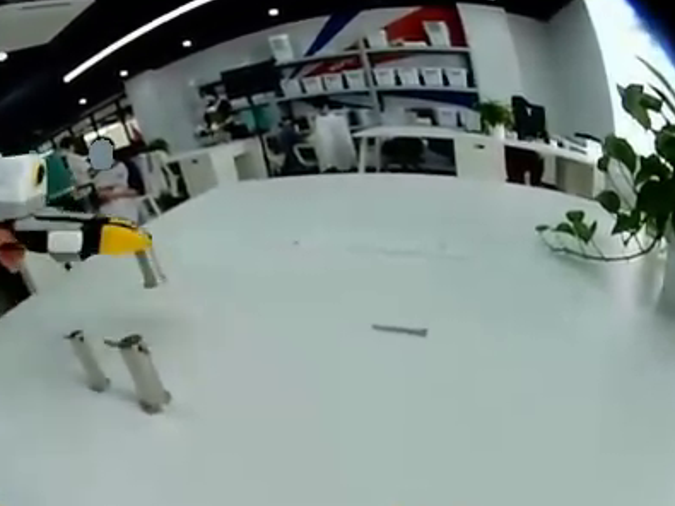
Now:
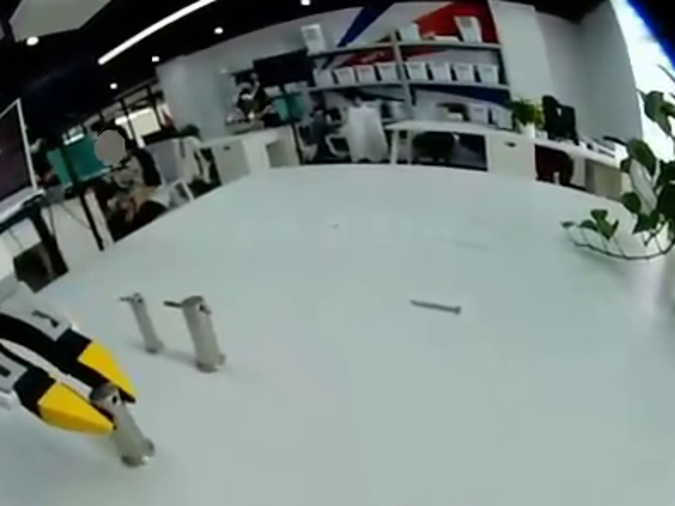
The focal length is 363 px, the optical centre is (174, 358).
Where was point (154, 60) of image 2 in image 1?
[122, 75]
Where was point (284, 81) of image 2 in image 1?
[251, 92]
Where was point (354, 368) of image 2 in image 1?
[309, 405]
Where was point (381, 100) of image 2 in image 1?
[349, 107]
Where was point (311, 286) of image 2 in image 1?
[267, 312]
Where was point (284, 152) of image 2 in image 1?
[252, 164]
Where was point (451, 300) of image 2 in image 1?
[418, 321]
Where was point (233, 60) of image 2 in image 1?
[201, 73]
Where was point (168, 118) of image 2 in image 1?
[137, 133]
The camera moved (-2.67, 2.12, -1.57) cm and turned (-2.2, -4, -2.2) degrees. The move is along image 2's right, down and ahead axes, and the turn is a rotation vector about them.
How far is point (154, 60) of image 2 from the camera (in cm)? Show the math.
Match in image 1: (122, 75)
Lens distortion: too large to triangulate
Estimated depth: about 454.3 cm
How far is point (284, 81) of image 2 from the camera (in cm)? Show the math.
Match in image 1: (251, 92)
Lens distortion: too large to triangulate
Estimated depth: about 298.1 cm
